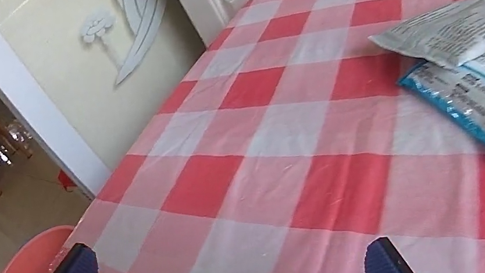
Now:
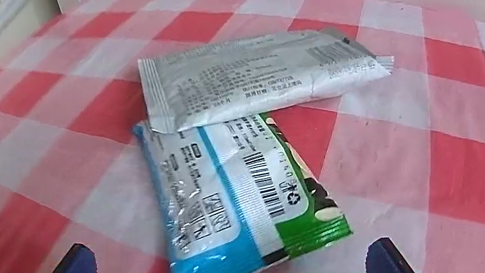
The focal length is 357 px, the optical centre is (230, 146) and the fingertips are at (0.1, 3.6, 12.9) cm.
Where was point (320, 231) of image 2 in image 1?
out of view
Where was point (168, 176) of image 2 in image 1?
[462, 98]
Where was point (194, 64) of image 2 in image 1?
[425, 29]
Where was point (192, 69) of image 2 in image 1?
[427, 32]
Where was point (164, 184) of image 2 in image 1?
[460, 105]
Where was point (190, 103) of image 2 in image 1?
[450, 50]
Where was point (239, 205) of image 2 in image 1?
out of view
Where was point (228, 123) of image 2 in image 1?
[476, 59]
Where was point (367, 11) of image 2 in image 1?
out of view
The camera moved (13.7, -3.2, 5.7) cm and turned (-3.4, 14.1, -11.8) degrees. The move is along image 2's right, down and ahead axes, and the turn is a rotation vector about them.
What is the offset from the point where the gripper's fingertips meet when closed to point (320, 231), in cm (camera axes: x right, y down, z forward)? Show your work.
In image 1: out of view, so can't triangulate
Estimated depth: about 14.3 cm
Right of the camera: about 3.8 cm
Down from the camera: about 3.6 cm
Offset = (right, down, depth) - fingertips = (3.8, 3.6, 14.3) - (0.1, 3.6, 12.9) = (3.7, 0.0, 1.4) cm
Would the fingertips close on that exact spot? maybe
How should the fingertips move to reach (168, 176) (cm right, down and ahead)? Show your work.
In image 1: (462, 98)
Lens distortion: too large to triangulate
Estimated depth: about 17.2 cm
Right of the camera = (x - centre x) * depth / focal length = (168 - 230) * 17.2 / 357 = -3.0 cm
Down from the camera = (y - centre y) * depth / focal length = (176 - 146) * 17.2 / 357 = 1.4 cm
Offset = (right, down, depth) - fingertips = (-3.0, 1.4, 17.2) - (0.1, 3.6, 12.9) = (-3.1, -2.2, 4.3) cm
Would the fingertips close on that exact spot? no
